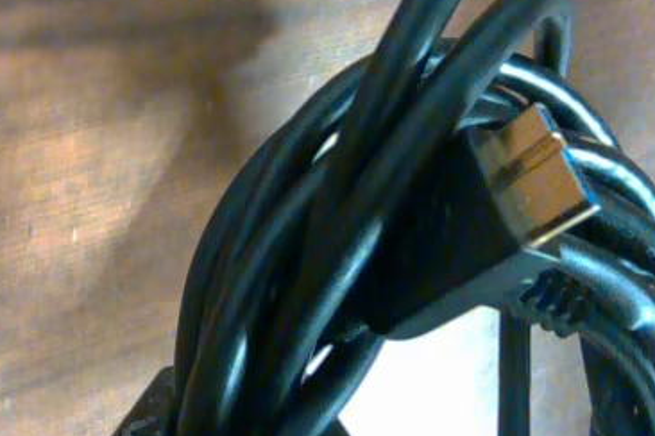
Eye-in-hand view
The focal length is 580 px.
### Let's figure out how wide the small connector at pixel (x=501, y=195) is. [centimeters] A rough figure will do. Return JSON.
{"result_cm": 2}

